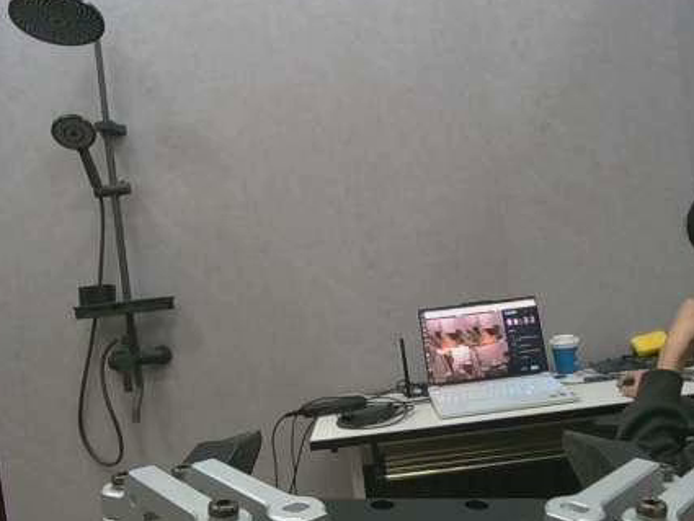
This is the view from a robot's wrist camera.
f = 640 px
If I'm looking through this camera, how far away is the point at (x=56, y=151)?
2.08 m
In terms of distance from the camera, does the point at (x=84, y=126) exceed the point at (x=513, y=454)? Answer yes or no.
Yes
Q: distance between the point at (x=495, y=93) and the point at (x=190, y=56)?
0.97 m
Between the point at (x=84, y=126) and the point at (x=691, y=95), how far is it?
1.81 m
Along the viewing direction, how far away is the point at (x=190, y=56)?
2.07 m
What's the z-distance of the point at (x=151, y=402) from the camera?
2.04 m
